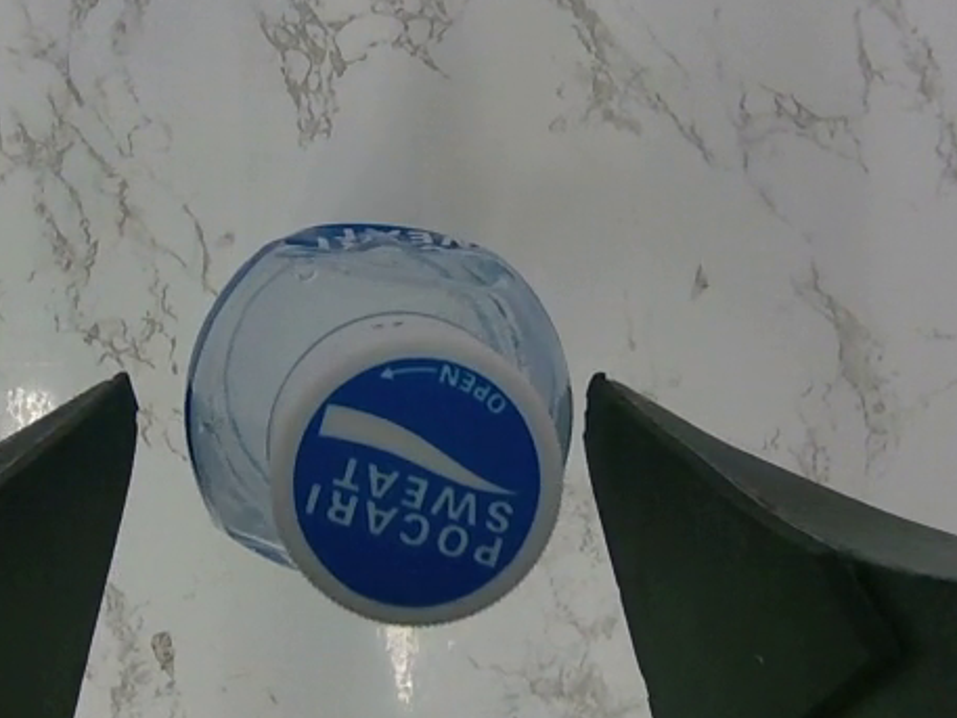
Estimate the straight-line distance from the gripper tips to the blue cap located at (409, 492). Give it in centimetres.
7.0

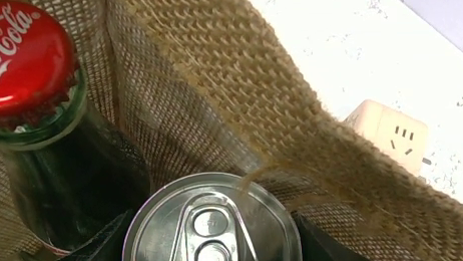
Estimate the straight-line distance from the gripper tips to the Coca-Cola bottle located at (0, 63). Give it in centimetres.
9.2

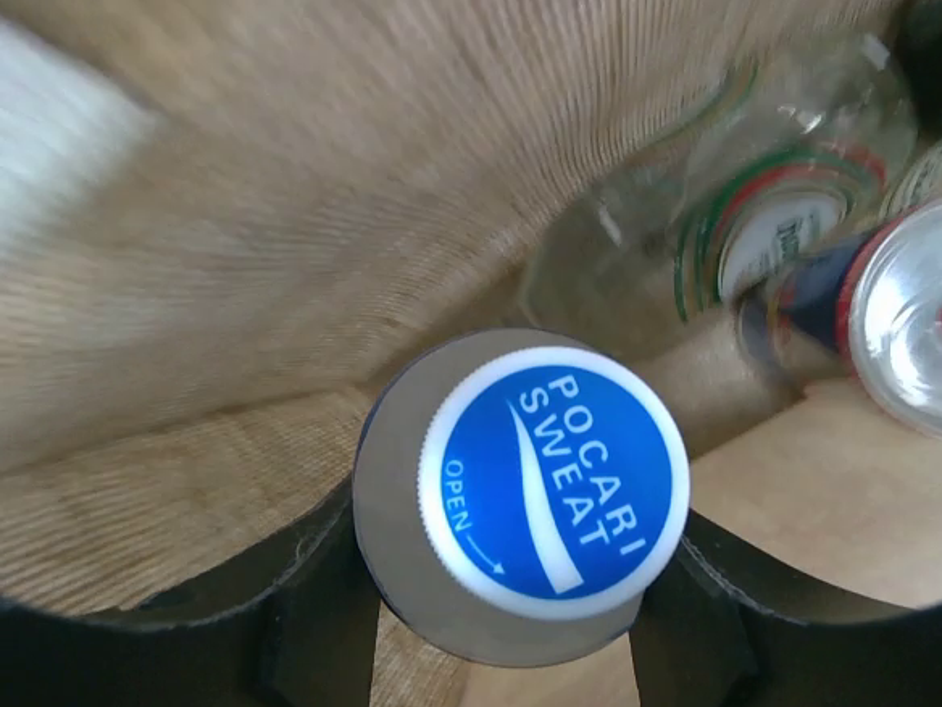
Estimate the straight-line distance from the gripper tips to the blue-capped bottle located at (549, 485). Give it in centimetres.
8.3

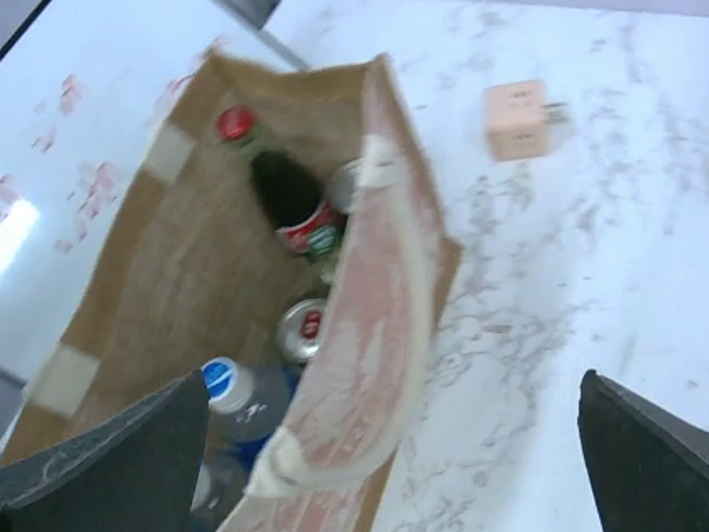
Estimate the straight-line distance from the gripper tips to the bag located at (371, 317). Give it in centimetres.
24.4

